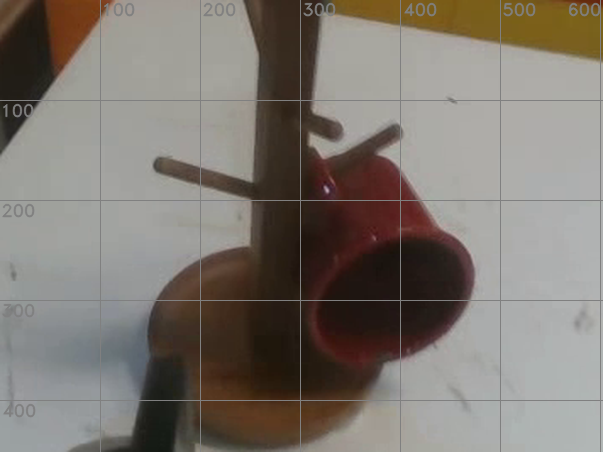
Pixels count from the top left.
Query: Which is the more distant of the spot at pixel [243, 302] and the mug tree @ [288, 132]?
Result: the spot at pixel [243, 302]
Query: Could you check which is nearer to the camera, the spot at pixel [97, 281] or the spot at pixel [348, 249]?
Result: the spot at pixel [348, 249]
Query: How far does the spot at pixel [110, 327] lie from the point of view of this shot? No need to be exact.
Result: 66cm
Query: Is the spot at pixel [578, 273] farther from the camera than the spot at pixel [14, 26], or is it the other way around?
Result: the spot at pixel [14, 26]
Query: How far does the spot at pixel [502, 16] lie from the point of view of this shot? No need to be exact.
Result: 124cm
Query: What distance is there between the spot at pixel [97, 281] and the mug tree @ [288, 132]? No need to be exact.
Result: 23cm
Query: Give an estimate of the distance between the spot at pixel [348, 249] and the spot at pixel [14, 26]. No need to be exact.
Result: 72cm
